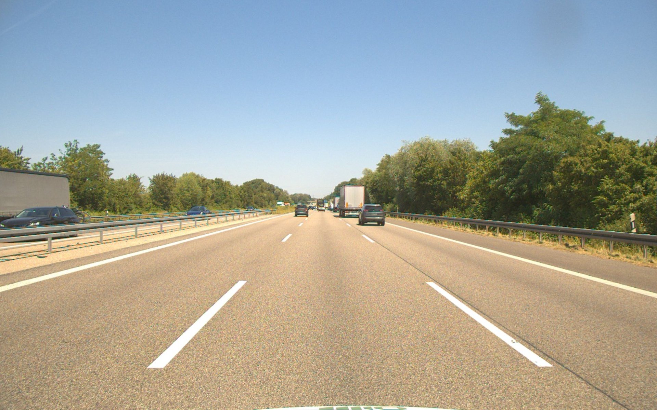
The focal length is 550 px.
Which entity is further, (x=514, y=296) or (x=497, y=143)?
(x=497, y=143)

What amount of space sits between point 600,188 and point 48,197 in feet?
118

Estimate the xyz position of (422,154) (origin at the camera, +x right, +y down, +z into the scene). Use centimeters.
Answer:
(1152, -580, 7161)

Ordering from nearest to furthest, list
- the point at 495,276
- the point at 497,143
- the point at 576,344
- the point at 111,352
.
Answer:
the point at 111,352 < the point at 576,344 < the point at 495,276 < the point at 497,143

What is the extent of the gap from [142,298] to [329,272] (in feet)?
15.2

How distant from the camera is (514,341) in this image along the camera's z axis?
20.7 feet

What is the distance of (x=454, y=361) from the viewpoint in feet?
18.0

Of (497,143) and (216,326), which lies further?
(497,143)

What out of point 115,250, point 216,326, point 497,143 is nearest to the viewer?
point 216,326

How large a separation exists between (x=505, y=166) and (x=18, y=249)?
30.0m

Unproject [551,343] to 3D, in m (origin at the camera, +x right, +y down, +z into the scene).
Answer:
(2.46, 1.53, 6.26)

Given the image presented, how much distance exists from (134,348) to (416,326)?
11.2 feet

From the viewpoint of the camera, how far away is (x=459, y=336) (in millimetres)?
6628

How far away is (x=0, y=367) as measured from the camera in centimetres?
506

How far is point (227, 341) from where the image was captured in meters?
6.17

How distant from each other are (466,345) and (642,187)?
20347 mm

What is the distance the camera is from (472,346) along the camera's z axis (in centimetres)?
603

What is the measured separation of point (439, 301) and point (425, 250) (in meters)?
10.4

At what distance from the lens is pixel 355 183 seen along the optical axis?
227 ft

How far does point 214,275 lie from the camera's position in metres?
11.8

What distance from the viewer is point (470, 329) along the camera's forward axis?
22.6 ft

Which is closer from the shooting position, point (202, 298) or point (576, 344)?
point (576, 344)

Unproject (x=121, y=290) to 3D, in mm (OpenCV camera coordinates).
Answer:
(-3684, 1474, 9586)
